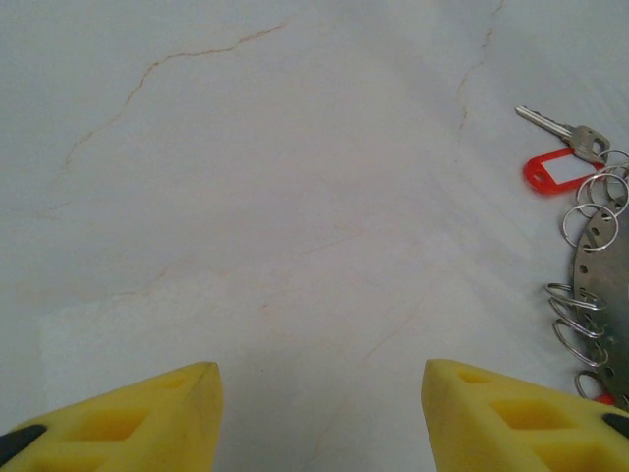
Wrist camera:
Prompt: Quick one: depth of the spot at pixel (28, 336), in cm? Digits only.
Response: 13.9

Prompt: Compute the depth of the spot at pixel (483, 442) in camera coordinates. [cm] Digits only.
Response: 6.2

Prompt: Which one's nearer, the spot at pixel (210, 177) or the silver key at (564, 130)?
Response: spot at pixel (210, 177)

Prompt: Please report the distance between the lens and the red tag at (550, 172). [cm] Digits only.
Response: 19.4

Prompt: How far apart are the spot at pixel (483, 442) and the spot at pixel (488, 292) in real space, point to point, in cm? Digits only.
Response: 12.0

